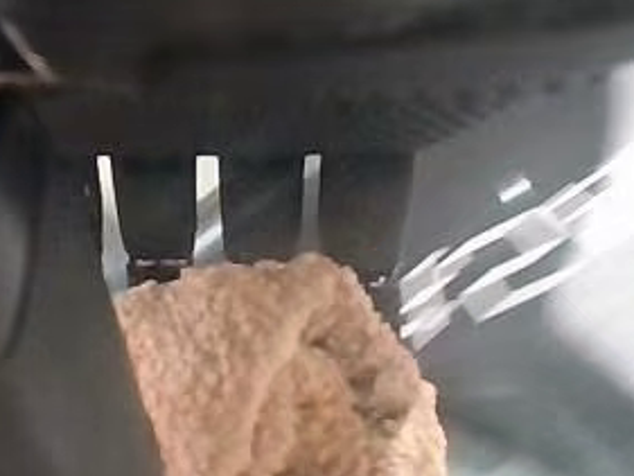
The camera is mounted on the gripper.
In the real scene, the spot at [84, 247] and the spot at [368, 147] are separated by 1.5 inches, point to point.
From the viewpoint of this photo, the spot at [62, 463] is 2.5 inches away.
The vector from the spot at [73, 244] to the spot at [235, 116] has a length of 0.8 inches.
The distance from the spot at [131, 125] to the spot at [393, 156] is 1.6 inches.
